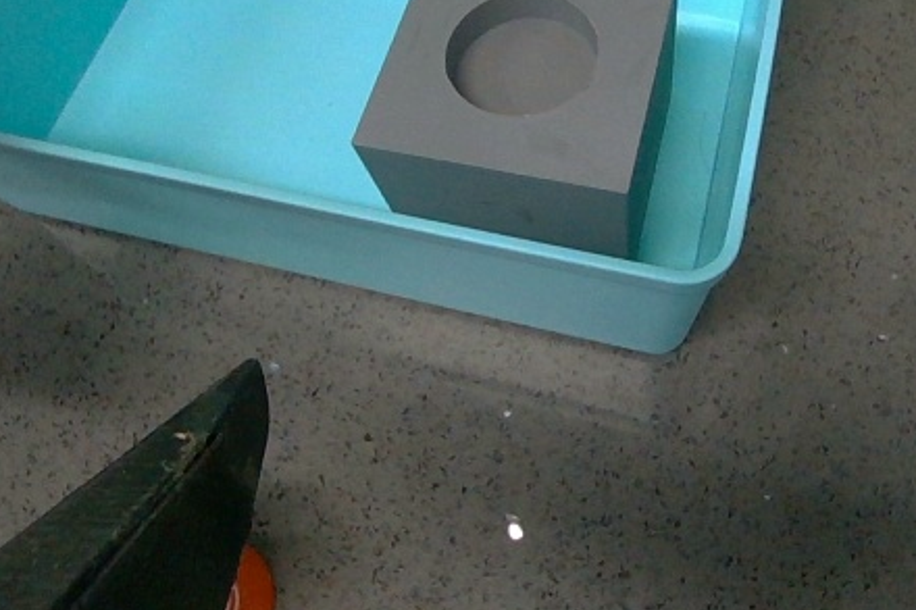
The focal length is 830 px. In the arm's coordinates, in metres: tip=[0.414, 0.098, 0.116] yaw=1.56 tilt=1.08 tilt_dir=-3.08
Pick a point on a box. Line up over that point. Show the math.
Box: pixel (130, 167)
Where the gripper would land: (630, 588)
Offset right in the image ≈ -0.140 m
Offset up in the image ≈ 0.102 m
Image right, in the arm's axes = (cos(yaw), sin(yaw)) = (cos(1.56), sin(1.56)) = (0.011, 1.000)
Image up, in the arm's axes = (-sin(yaw), cos(yaw)) = (-1.000, 0.011)
Move = offset right * image right + offset up * image up = -0.140 * (0.011, 1.000) + 0.102 * (-1.000, 0.011) = (-0.104, -0.139) m
Target = tip + move = (0.414, 0.098) + (-0.104, -0.139) = (0.310, -0.041) m
Distance to move = sqrt((-0.104)^2 + (-0.139)^2) = 0.174 m
Lined up to begin with (within 0.02 m)? 0.174 >= 0.02, so no
